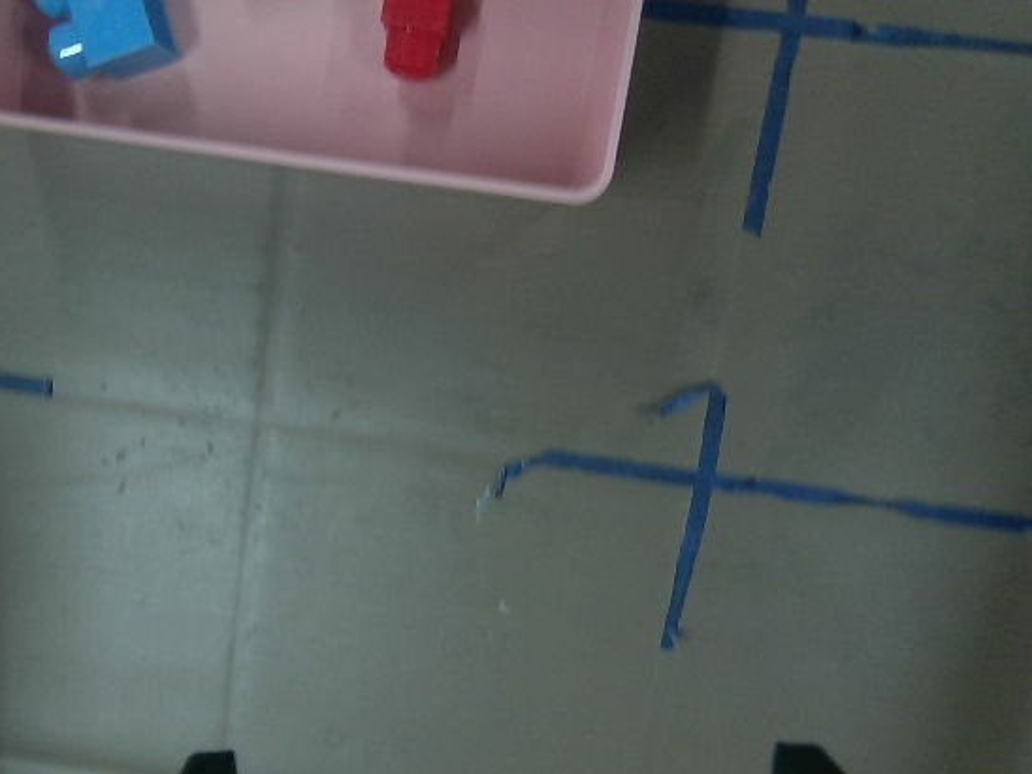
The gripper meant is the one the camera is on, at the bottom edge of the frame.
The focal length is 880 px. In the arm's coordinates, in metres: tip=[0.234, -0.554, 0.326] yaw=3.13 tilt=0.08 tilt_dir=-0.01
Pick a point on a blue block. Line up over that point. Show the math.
Blue block: pixel (119, 38)
Going straight down, the gripper lands at: (507, 487)
Offset right in the picture ~ -0.186 m
Offset up in the picture ~ 0.234 m
Picture right, in the arm's axes = (cos(yaw), sin(yaw)) = (cos(3.13), sin(3.13)) = (-1.000, 0.012)
Picture up, in the arm's axes = (-sin(yaw), cos(yaw)) = (-0.012, -1.000)
Move = offset right * picture right + offset up * picture up = -0.186 * (-1.000, 0.012) + 0.234 * (-0.012, -1.000) = (0.183, -0.236) m
New position = tip + move = (0.234, -0.554) + (0.183, -0.236) = (0.417, -0.790) m
Distance to move = sqrt(0.183**2 + (-0.236)**2) = 0.299 m
Lined up before moving (within 0.02 m)? 0.299 >= 0.02, so no
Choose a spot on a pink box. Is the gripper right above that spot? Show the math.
Pink box: pixel (283, 83)
Going straight down, the gripper lands at: (507, 487)
Offset right in the picture ~ -0.114 m
Offset up in the picture ~ 0.219 m
Picture right, in the arm's axes = (cos(yaw), sin(yaw)) = (cos(3.13), sin(3.13)) = (-1.000, 0.012)
Picture up, in the arm's axes = (-sin(yaw), cos(yaw)) = (-0.012, -1.000)
Move = offset right * picture right + offset up * picture up = -0.114 * (-1.000, 0.012) + 0.219 * (-0.012, -1.000) = (0.111, -0.220) m
New position = tip + move = (0.234, -0.554) + (0.111, -0.220) = (0.345, -0.774) m
Distance to move = sqrt(0.111**2 + (-0.220)**2) = 0.246 m
Lined up (within 0.02 m)? 0.246 >= 0.02, so no
